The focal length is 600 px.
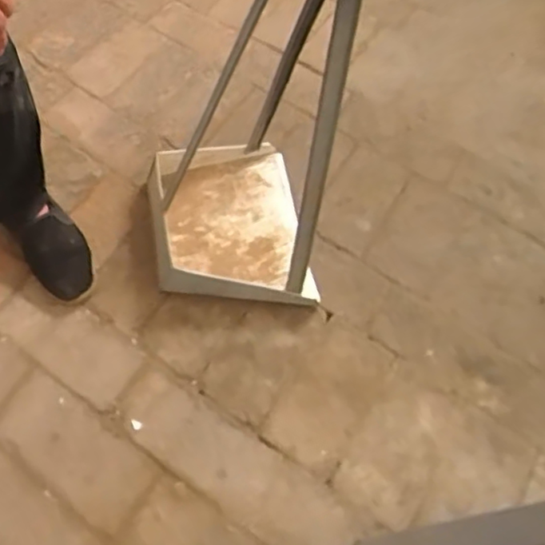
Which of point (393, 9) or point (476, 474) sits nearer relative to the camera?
point (476, 474)

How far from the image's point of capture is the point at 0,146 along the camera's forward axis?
74.4cm

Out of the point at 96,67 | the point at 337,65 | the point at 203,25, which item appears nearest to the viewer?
the point at 337,65

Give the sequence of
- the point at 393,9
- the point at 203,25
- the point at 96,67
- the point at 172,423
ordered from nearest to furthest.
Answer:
the point at 172,423 → the point at 96,67 → the point at 203,25 → the point at 393,9

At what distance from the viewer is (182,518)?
876mm

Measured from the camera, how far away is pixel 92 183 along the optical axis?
106.1 cm

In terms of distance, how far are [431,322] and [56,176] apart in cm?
71.1

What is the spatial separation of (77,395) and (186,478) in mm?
200

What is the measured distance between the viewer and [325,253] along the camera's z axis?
1.138m

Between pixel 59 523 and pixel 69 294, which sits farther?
pixel 69 294

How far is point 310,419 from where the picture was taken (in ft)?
3.230

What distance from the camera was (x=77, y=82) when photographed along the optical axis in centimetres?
115.9

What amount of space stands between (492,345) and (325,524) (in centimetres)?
42.6

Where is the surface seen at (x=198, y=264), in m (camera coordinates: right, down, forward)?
(-0.133, -0.016, 1.040)

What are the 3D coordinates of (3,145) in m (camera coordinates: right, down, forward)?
(-0.360, -0.169, 0.743)

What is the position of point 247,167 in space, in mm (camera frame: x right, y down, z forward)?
(-54, -203, 1142)

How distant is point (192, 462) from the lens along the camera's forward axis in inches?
35.63

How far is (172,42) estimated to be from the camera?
1.253 meters

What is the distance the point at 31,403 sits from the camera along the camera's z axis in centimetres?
88.4

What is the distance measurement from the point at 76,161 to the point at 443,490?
0.796 metres

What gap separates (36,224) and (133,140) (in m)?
0.299

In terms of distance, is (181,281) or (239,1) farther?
(239,1)

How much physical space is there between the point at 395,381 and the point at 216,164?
48.8cm
